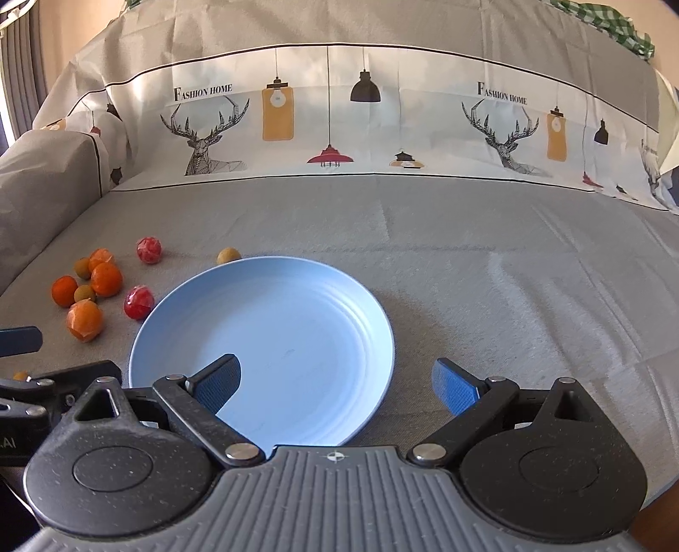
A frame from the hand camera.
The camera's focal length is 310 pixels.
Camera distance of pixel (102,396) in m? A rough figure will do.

0.07 m

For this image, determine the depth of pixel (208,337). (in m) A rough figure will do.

0.25 m

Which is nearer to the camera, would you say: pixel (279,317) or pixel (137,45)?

pixel (279,317)

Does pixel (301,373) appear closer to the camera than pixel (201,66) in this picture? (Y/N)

Y

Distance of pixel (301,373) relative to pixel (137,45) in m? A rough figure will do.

0.72 m

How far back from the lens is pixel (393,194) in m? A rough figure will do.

0.44 m

